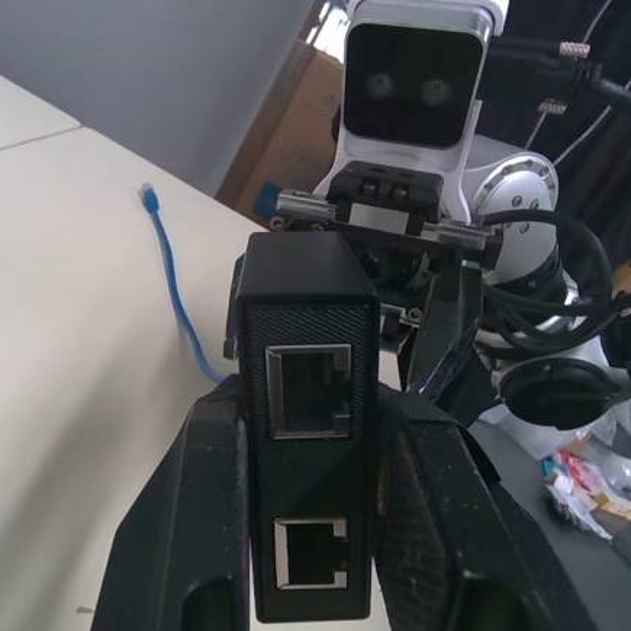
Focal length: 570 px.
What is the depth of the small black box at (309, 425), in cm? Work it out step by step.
Physical size ≈ 1.8 cm
Endpoints: (247, 428), (373, 423)
Size in pixels = √((373 - 247)² + (428 - 423)²) = 126 px
Distance from the camera = focal length × physical size / size in pixels = 570 × 1.8 / 126 = 8.1 cm
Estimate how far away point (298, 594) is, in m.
0.09
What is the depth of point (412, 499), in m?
0.07
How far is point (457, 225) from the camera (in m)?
0.18
